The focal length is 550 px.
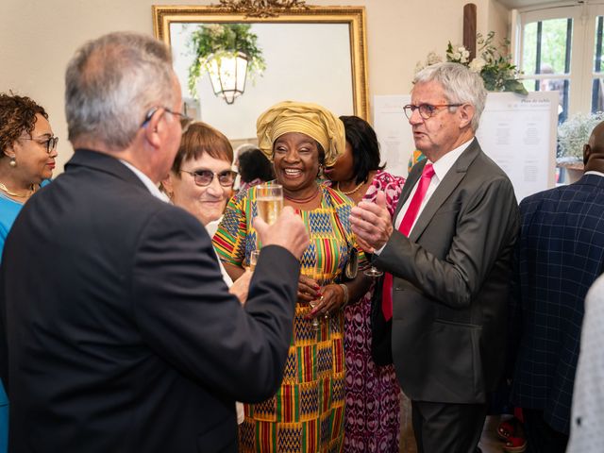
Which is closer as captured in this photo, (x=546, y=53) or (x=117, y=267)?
(x=117, y=267)

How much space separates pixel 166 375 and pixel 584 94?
16.7ft

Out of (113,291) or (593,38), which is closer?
(113,291)

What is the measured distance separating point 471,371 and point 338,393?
635mm

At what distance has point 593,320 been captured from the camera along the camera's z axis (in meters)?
0.81

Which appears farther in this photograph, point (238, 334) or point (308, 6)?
point (308, 6)

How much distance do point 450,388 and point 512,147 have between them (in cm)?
262

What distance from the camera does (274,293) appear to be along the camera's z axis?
1.19 metres

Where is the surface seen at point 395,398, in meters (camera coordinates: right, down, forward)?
(0.50, 0.93, 2.94)

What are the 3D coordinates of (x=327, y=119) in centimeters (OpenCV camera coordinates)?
(11, -46, 237)

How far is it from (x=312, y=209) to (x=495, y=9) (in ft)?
10.3

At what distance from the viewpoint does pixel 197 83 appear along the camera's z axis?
399 cm

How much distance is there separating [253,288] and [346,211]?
126 cm

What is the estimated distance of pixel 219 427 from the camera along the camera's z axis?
1207 mm

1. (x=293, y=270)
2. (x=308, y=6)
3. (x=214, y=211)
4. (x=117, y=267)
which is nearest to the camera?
(x=117, y=267)

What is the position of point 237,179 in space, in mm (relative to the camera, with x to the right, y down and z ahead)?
(-482, -349, 4086)

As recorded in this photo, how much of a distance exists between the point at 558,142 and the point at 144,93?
174 inches

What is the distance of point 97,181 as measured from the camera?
3.53ft

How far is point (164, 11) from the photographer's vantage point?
3.88 meters

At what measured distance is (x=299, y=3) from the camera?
397 cm

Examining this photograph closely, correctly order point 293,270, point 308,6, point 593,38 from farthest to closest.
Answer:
point 593,38
point 308,6
point 293,270

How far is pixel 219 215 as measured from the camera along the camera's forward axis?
78.3 inches

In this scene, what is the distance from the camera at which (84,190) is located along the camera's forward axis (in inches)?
42.1
